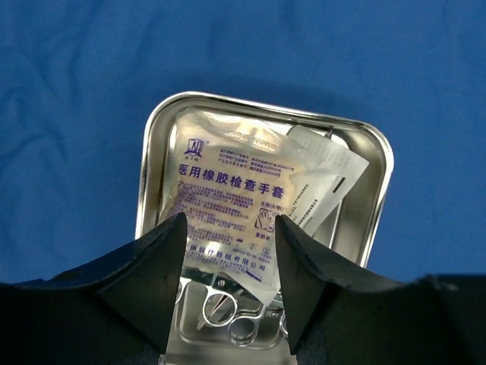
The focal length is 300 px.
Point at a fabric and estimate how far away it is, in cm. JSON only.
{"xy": [88, 66], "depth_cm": 20.7}
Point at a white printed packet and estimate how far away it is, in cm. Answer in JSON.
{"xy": [238, 169], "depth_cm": 19.7}
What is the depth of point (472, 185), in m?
0.249
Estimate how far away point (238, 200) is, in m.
0.194
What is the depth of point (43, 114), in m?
0.212
